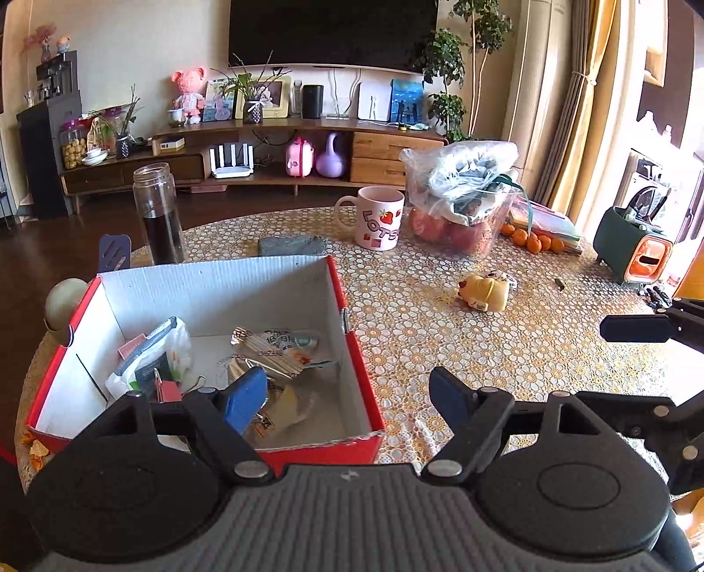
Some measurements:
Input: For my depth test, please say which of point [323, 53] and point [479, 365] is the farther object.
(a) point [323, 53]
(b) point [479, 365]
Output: (a) point [323, 53]
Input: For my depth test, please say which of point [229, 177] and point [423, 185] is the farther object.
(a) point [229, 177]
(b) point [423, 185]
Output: (a) point [229, 177]
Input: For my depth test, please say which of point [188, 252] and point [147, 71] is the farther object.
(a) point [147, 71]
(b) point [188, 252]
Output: (a) point [147, 71]
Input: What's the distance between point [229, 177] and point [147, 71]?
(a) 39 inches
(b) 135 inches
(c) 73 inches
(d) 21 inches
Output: (a) 39 inches
